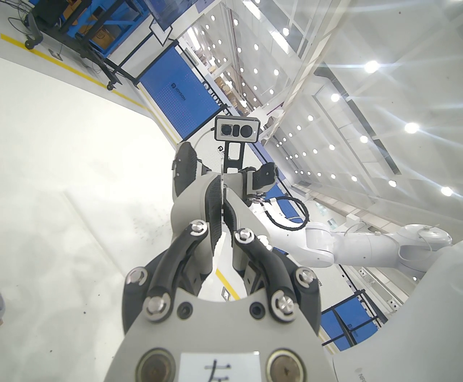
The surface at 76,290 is 0.0 inches above the tabletop.
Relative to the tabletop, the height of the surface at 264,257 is 8.7 inches.
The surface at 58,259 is 0.0 inches above the tabletop.
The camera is 9.4 inches above the tabletop.
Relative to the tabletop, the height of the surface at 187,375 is 7.5 inches.
